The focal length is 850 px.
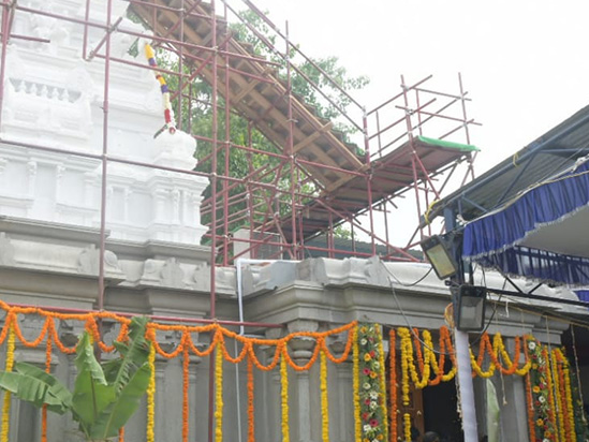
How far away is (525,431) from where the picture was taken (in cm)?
1118

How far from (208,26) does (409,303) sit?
784 centimetres

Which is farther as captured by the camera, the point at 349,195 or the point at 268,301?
the point at 349,195

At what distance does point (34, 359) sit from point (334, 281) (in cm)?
366

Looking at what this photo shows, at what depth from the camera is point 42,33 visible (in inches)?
535

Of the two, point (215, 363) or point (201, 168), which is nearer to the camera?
point (215, 363)

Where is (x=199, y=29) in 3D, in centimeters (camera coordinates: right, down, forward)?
(-186, -371, 1634)

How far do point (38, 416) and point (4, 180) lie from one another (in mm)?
3709

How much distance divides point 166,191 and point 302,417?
437 centimetres

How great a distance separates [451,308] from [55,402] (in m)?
4.07

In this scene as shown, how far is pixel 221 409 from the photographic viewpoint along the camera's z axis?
1004 cm

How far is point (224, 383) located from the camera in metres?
10.8

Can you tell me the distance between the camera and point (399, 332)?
10466 millimetres

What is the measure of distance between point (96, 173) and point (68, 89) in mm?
1654

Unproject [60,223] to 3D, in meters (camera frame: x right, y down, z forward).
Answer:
(-3.00, 0.03, 10.63)

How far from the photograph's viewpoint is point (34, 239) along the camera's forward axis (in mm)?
10491

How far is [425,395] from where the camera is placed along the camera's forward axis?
13.8 m

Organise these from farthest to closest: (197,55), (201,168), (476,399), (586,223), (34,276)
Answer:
(201,168) > (197,55) > (476,399) > (34,276) > (586,223)

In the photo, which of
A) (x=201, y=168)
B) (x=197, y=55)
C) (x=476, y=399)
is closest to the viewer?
(x=476, y=399)

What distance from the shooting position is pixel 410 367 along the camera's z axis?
34.3ft

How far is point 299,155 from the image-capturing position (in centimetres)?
1713

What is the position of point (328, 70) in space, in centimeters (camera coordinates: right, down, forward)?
(100, -456, 2592)

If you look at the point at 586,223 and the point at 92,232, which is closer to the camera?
the point at 586,223
